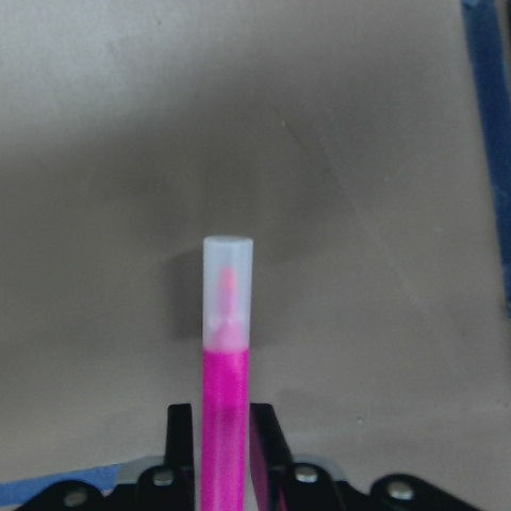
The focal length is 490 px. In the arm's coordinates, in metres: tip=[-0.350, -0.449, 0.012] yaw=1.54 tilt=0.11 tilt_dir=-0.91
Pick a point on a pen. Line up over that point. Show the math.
Pen: pixel (227, 362)
Where the gripper would land: (220, 427)
Offset right in the picture ≈ 0.002 m
Offset up in the picture ≈ 0.023 m
Picture right, in the arm's axes = (cos(yaw), sin(yaw)) = (cos(1.54), sin(1.54)) = (0.031, 1.000)
Picture up, in the arm's axes = (-sin(yaw), cos(yaw)) = (-1.000, 0.031)
Move = offset right · picture right + offset up · picture up = 0.002 · (0.031, 1.000) + 0.023 · (-1.000, 0.031) = (-0.023, 0.003) m
Target = tip + move = (-0.350, -0.449) + (-0.023, 0.003) = (-0.373, -0.446) m
Length of the move = √((-0.023)² + 0.003²) = 0.023 m
Lined up before moving (within 0.02 m)? 0.023 ≥ 0.02, so no
